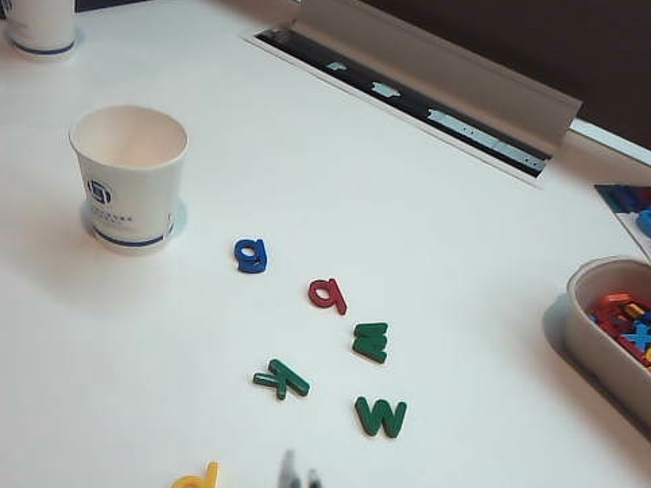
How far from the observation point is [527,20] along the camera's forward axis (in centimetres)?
67.4

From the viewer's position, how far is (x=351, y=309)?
442 mm

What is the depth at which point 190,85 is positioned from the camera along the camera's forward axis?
2.060 ft

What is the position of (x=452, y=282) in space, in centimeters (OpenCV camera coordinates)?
(10.1, 3.1, 48.3)

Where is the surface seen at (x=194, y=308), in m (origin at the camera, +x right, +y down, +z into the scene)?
(-0.088, 0.043, 0.417)

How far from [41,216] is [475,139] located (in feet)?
1.41

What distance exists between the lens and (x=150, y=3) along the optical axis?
2.456 feet

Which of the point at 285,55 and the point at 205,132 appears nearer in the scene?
the point at 205,132

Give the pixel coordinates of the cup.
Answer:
[130, 181]

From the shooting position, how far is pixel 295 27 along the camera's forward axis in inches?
30.81

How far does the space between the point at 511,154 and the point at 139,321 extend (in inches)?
16.89

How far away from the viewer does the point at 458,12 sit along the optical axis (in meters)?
0.71

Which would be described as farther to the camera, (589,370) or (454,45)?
(454,45)

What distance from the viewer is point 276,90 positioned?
654mm

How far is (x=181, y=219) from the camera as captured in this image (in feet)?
1.58

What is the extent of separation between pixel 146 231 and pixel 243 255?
7.0cm

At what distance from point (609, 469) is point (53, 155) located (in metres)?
0.47

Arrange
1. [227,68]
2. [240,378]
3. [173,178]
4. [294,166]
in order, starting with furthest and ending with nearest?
[227,68]
[294,166]
[173,178]
[240,378]
